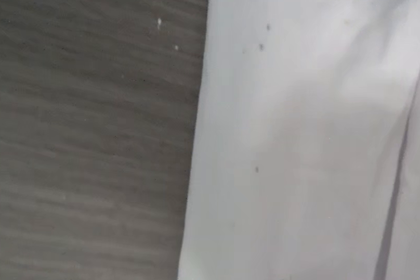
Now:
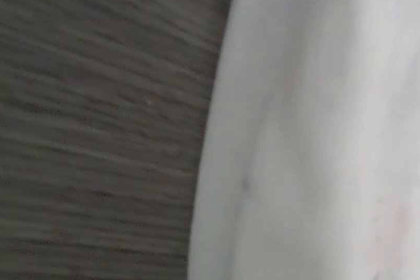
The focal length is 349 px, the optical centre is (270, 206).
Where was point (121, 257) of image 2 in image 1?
[138, 223]
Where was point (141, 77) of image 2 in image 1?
[145, 140]
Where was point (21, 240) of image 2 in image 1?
[97, 212]
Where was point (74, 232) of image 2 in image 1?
[118, 209]
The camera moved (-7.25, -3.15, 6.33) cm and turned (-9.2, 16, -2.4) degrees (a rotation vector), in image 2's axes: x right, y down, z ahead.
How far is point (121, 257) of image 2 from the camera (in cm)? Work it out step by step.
Same point in image 1: (138, 223)
Lens distortion: small
Without the rotation = (138, 223) rotated by (9.2, -16, 2.4) degrees = (9, 156)
Disparity in x = 9 - 121 = -112 px
Pixels from centre = 9 - 270 = -261 px
Depth = (focal length × move right - pixels from centre × move ahead) / disparity = (349 × (-7.25) - (-261) × 6.33) / (-112) = (-2530.25 - (-1652.13)) / (-112) = -878.12 / (-112) = 7.8 cm
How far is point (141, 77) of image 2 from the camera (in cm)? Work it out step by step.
Same point in image 1: (145, 140)
Lens distortion: small, but non-square pixels can throw off triangulation
Depth by eye ≈ 7.1 cm
